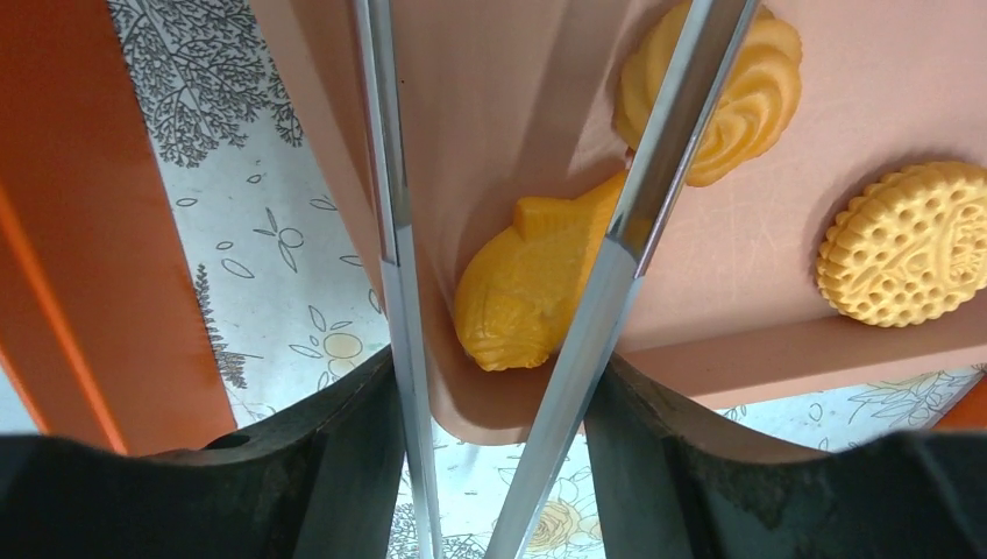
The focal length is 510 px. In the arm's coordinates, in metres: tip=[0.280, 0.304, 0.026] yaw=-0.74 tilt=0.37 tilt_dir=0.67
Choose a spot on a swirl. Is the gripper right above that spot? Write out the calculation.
Swirl: at (762, 92)
Spot straight below the gripper: (495, 347)
Gap right in the picture ~ 0.058 m
Gap up in the picture ~ 0.072 m
Picture right, in the arm's axes = (cos(yaw), sin(yaw)) = (cos(-0.74), sin(-0.74)) = (0.738, -0.674)
Picture up, in the arm's axes = (-sin(yaw), cos(yaw)) = (0.674, 0.738)
Move = gap right * picture right + gap up * picture up = 0.058 * (0.738, -0.674) + 0.072 * (0.674, 0.738) = (0.091, 0.014) m
Target = tip + move = (0.280, 0.304) + (0.091, 0.014) = (0.371, 0.318) m
Length of the move = sqrt(0.091**2 + 0.014**2) = 0.092 m
Lined up (within 0.02 m)? 0.092 >= 0.02, so no
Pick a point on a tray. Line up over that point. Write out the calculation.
Tray: at (735, 334)
Spot straight below the gripper: (495, 347)
Gap right in the picture ~ 0.075 m
Gap up in the picture ~ -0.002 m
Picture right, in the arm's axes = (cos(yaw), sin(yaw)) = (cos(-0.74), sin(-0.74)) = (0.738, -0.674)
Picture up, in the arm's axes = (-sin(yaw), cos(yaw)) = (0.674, 0.738)
Move = gap right * picture right + gap up * picture up = 0.075 * (0.738, -0.674) + (-0.002) * (0.674, 0.738) = (0.054, -0.052) m
Target = tip + move = (0.280, 0.304) + (0.054, -0.052) = (0.334, 0.252) m
Length of the move = sqrt(0.054**2 + (-0.052)**2) = 0.075 m
Lined up already (within 0.02 m)? 0.075 >= 0.02, so no
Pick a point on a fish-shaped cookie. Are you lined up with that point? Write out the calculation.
Fish-shaped cookie: at (523, 282)
Spot straight below the gripper: (495, 347)
Gap right in the picture ~ 0.007 m
Gap up in the picture ~ 0.027 m
Picture right, in the arm's axes = (cos(yaw), sin(yaw)) = (cos(-0.74), sin(-0.74)) = (0.738, -0.674)
Picture up, in the arm's axes = (-sin(yaw), cos(yaw)) = (0.674, 0.738)
Move = gap right * picture right + gap up * picture up = 0.007 * (0.738, -0.674) + 0.027 * (0.674, 0.738) = (0.023, 0.015) m
Target = tip + move = (0.280, 0.304) + (0.023, 0.015) = (0.303, 0.319) m
Length of the move = sqrt(0.023**2 + 0.015**2) = 0.027 m
Lined up (within 0.02 m)? 0.027 >= 0.02, so no
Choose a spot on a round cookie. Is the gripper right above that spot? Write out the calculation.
Round cookie: at (902, 250)
Spot straight below the gripper: (495, 347)
Gap right in the picture ~ 0.108 m
Gap up in the picture ~ 0.031 m
Picture right, in the arm's axes = (cos(yaw), sin(yaw)) = (cos(-0.74), sin(-0.74)) = (0.738, -0.674)
Picture up, in the arm's axes = (-sin(yaw), cos(yaw)) = (0.674, 0.738)
Move = gap right * picture right + gap up * picture up = 0.108 * (0.738, -0.674) + 0.031 * (0.674, 0.738) = (0.101, -0.050) m
Target = tip + move = (0.280, 0.304) + (0.101, -0.050) = (0.381, 0.254) m
Length of the move = sqrt(0.101**2 + (-0.050)**2) = 0.113 m
Lined up (within 0.02 m)? 0.113 >= 0.02, so no
